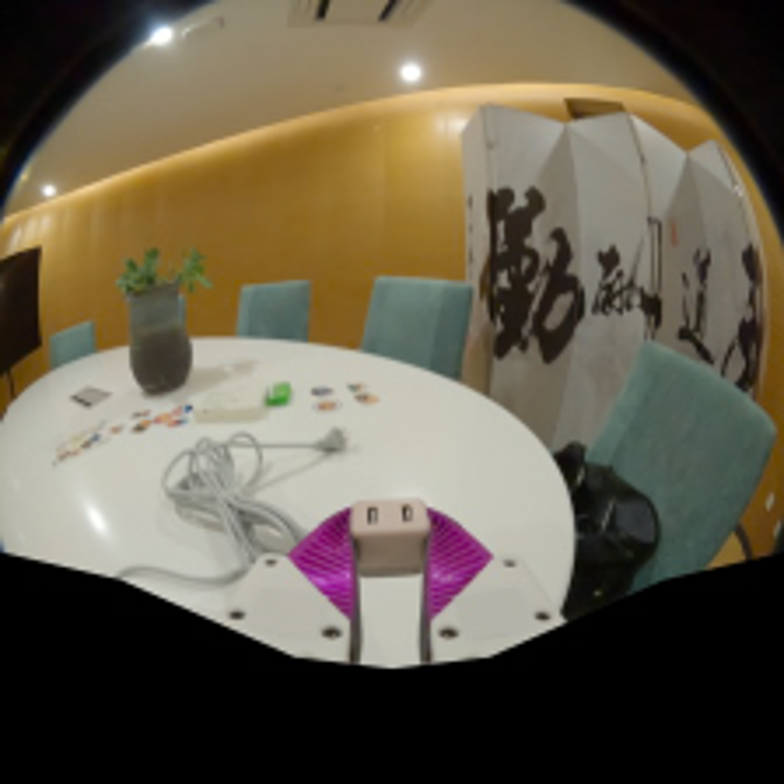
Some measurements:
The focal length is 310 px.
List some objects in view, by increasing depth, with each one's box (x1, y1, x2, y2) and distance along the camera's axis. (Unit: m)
- gray power cable: [116, 427, 346, 584], 0.281 m
- black bag: [553, 444, 658, 620], 0.414 m
- white power strip: [192, 382, 266, 424], 0.545 m
- dark gray vase: [126, 284, 192, 396], 0.593 m
- green box: [266, 382, 290, 406], 0.613 m
- teal chair: [360, 276, 472, 378], 1.177 m
- teal chair: [234, 280, 312, 343], 1.560 m

